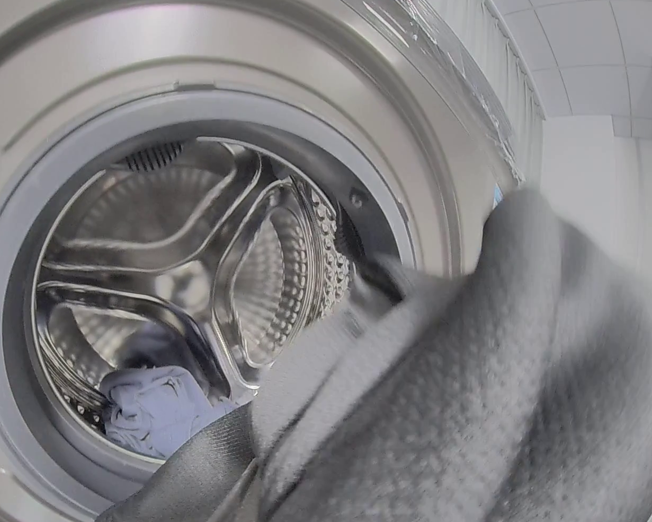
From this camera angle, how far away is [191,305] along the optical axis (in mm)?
397

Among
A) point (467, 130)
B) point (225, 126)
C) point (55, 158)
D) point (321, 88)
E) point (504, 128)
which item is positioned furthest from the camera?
point (504, 128)

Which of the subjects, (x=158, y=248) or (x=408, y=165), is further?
(x=158, y=248)

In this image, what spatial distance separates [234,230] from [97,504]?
0.393 meters

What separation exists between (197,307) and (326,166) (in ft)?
1.064

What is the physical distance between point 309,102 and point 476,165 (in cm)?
19.8

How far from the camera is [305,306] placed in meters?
0.535

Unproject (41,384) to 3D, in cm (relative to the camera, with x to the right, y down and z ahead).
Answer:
(-20.1, 7.9, 11.8)

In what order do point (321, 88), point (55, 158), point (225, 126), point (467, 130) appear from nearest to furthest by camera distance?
point (55, 158) < point (225, 126) < point (321, 88) < point (467, 130)

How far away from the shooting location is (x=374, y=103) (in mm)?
198

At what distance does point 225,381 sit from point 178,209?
1.001 ft

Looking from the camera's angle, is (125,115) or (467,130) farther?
(467,130)

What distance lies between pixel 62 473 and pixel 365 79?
33.6 cm

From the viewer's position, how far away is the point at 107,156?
0.109m

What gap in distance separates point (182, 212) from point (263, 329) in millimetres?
253

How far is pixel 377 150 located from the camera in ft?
0.680

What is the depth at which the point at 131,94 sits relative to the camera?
107 millimetres

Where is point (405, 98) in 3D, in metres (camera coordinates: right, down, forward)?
(0.065, -0.130, 0.209)

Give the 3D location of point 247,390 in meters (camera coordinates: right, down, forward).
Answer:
(-0.144, 0.240, 0.459)

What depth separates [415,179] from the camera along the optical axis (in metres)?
0.232

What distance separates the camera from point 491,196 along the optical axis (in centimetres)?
30.4

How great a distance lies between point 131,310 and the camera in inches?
13.63
